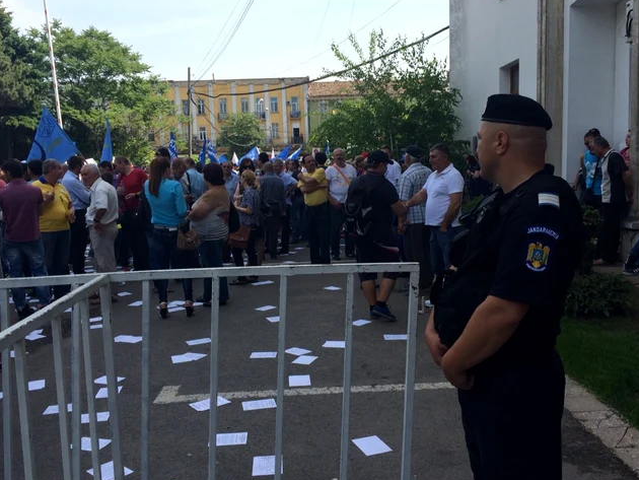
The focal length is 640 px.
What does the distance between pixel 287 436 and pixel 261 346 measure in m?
2.18

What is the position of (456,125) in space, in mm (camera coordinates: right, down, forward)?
(3985, -3322, 18533)

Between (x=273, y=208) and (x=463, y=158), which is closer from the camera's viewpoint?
(x=273, y=208)

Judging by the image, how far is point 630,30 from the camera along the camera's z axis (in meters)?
10.3

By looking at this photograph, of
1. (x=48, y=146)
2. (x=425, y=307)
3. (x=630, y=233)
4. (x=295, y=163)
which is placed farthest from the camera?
(x=295, y=163)

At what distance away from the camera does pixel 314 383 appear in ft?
17.4

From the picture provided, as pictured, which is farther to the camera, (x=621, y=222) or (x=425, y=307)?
(x=621, y=222)

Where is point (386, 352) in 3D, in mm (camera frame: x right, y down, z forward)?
(639, 1065, 6059)

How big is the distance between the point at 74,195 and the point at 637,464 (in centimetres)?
834

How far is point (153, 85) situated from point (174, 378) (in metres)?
52.3

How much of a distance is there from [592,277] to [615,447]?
3.21 meters

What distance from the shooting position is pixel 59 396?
275cm

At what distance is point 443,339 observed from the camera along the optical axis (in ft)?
7.59

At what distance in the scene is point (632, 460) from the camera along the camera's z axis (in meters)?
3.71

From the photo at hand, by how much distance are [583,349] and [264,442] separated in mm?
2972

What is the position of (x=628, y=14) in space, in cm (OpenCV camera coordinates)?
(503, -367, 1040)

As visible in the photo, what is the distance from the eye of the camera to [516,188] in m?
2.18

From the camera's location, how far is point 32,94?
45.7m

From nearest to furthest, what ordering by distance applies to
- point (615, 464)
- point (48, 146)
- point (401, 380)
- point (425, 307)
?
point (615, 464)
point (401, 380)
point (425, 307)
point (48, 146)

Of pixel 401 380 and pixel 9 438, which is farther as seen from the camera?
pixel 401 380

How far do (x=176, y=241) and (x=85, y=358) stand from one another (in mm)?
5032

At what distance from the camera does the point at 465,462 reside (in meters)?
3.84

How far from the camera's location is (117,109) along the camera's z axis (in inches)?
1960
